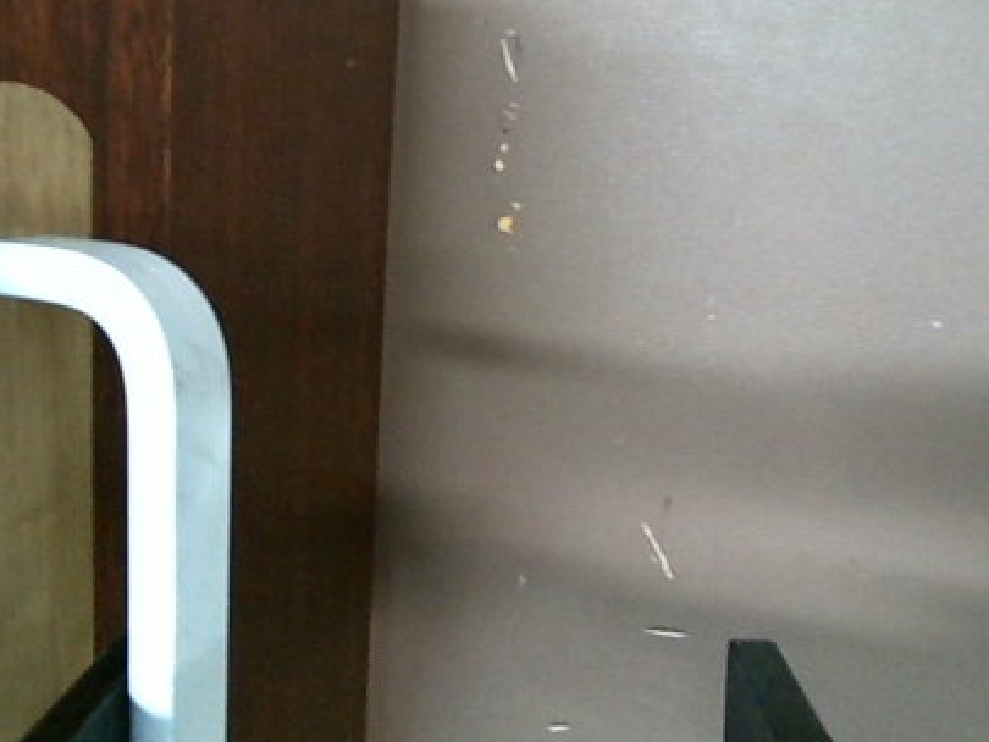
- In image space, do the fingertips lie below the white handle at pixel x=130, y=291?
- Yes
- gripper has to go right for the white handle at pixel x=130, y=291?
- No
